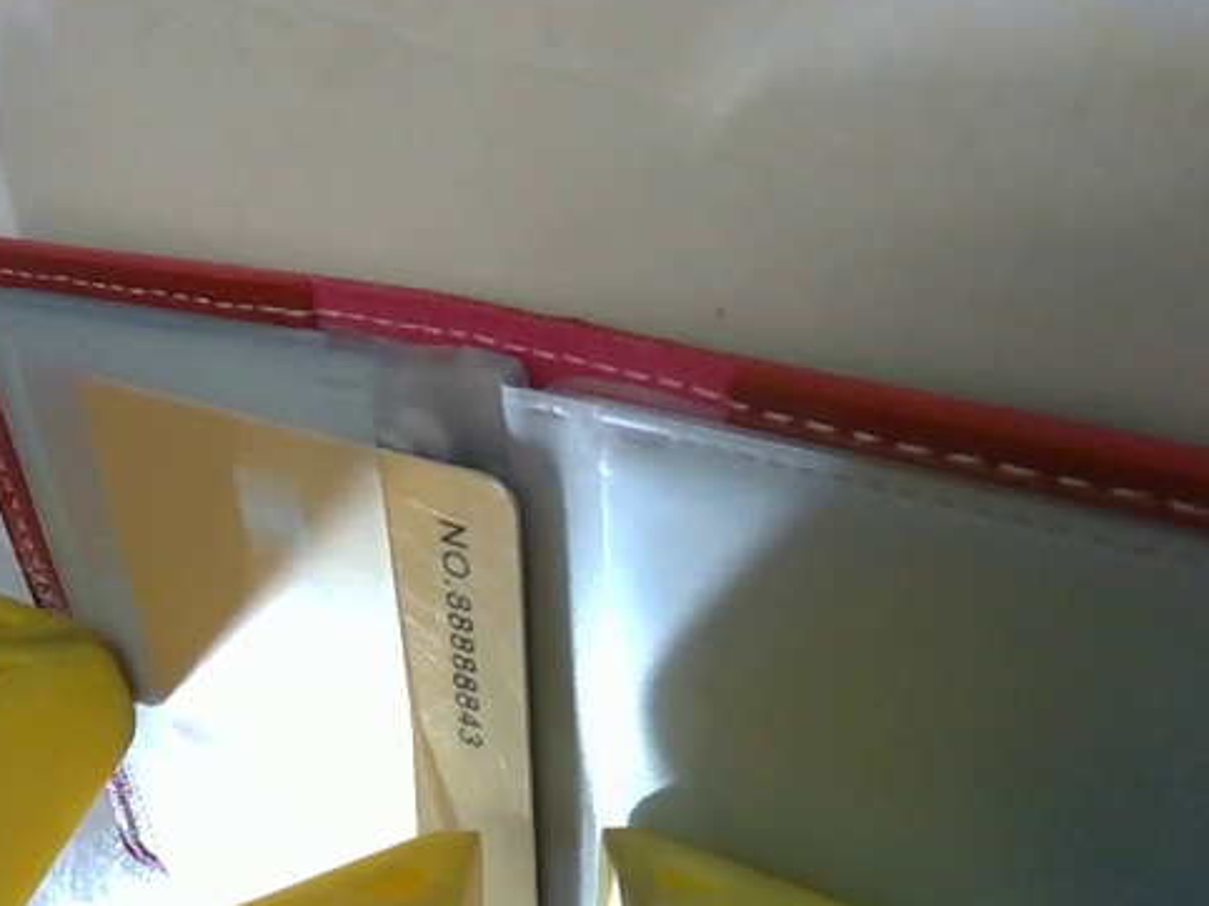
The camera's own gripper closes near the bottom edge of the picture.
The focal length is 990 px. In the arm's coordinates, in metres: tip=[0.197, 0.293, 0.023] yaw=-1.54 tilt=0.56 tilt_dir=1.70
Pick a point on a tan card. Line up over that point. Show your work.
Tan card: at (451, 516)
Spot straight below the gripper: (574, 839)
Offset right in the image ~ -0.012 m
Offset up in the image ~ 0.033 m
Image right, in the arm's axes = (cos(yaw), sin(yaw)) = (cos(-1.54), sin(-1.54)) = (0.031, -1.000)
Image up, in the arm's axes = (-sin(yaw), cos(yaw)) = (1.000, 0.031)
Move = offset right * image right + offset up * image up = -0.012 * (0.031, -1.000) + 0.033 * (1.000, 0.031) = (0.033, 0.013) m
New position = tip + move = (0.197, 0.293) + (0.033, 0.013) = (0.230, 0.306) m
Length of the move = sqrt(0.033**2 + 0.013**2) = 0.035 m
Lined up before the move (within 0.02 m)? 0.035 >= 0.02, so no
